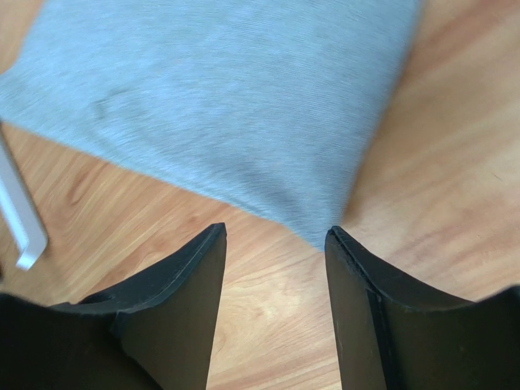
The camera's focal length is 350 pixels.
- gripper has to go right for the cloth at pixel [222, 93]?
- No.
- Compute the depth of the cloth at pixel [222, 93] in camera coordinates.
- ~0.249 meters.
